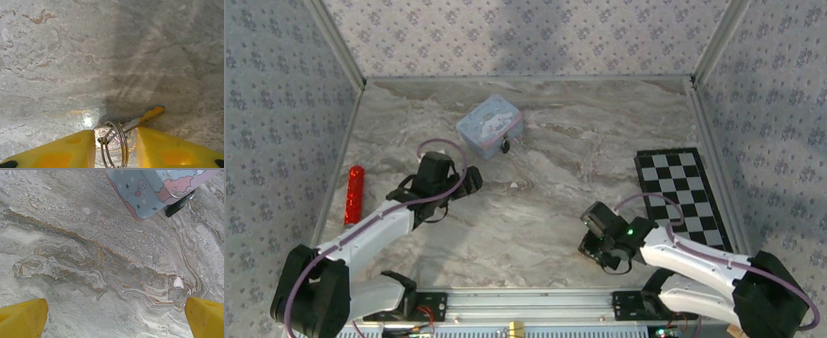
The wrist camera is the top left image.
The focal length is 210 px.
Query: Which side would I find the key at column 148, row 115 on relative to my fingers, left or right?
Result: In this image, the key at column 148, row 115 sits on the gripper's right.
